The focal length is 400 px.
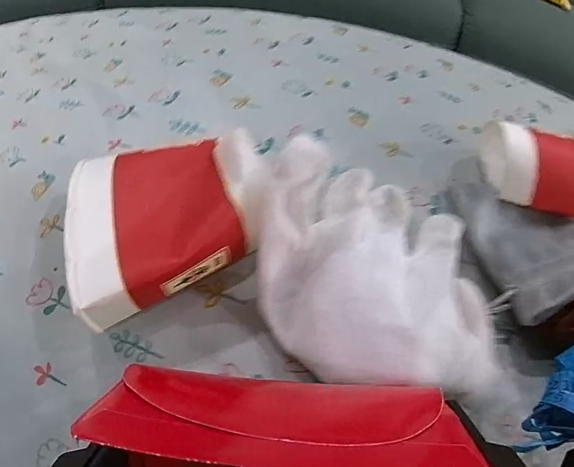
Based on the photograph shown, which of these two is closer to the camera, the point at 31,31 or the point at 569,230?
the point at 569,230

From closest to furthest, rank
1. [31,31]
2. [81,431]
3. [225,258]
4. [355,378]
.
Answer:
1. [81,431]
2. [355,378]
3. [225,258]
4. [31,31]

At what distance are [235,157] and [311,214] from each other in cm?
3.6

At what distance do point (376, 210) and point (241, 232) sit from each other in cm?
7.4

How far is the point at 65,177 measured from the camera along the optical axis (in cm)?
20.2

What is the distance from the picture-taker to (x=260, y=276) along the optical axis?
0.496 ft

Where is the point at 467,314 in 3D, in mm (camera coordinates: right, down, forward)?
(69, 29, 140)

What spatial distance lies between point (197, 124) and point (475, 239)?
167mm

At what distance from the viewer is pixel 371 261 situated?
5.78 inches

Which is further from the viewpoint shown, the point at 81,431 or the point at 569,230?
the point at 569,230

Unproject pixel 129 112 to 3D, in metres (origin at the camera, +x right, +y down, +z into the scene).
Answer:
(-0.099, -0.080, 0.238)

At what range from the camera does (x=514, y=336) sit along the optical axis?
0.162 metres

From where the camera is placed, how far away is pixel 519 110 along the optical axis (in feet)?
0.934

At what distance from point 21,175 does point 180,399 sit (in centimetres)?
19.2

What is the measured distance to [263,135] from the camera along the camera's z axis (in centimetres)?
22.8

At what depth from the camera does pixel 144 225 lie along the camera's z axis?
14.7 centimetres

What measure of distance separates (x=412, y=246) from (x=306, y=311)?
7.1 centimetres

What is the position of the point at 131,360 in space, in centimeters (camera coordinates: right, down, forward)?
(-6.1, 4.8, 14.4)

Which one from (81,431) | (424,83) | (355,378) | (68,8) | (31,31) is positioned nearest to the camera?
(81,431)

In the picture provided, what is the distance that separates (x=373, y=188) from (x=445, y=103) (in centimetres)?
12.0

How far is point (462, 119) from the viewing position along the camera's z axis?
10.31 inches

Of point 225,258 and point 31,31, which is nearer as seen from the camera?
point 225,258

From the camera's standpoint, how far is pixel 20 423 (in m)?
0.121
